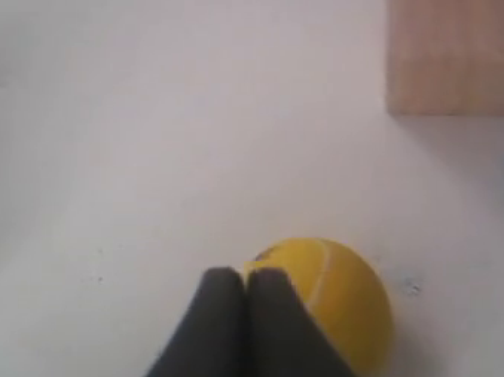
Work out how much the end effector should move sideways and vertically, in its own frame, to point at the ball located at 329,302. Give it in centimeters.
It's 3.7 centimeters right and 6.8 centimeters down in the gripper's frame.
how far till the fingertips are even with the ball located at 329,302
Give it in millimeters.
About 127 millimeters.
